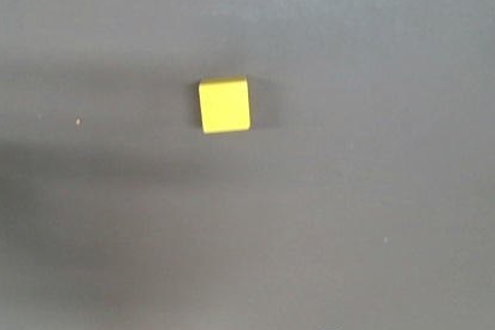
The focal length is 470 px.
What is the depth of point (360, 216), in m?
0.56
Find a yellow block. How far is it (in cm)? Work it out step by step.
Position in the image: (223, 107)
Edge pixels: (222, 80), (227, 132)
Apparent span = sqrt((227 - 222)^2 + (132 - 80)^2) = 52 px
Physical span: about 5.3 cm
Depth = focal length * physical span / apparent span = 470 * 5.3 / 52 = 47.9 cm
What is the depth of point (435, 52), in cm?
49.3
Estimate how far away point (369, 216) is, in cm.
55.6
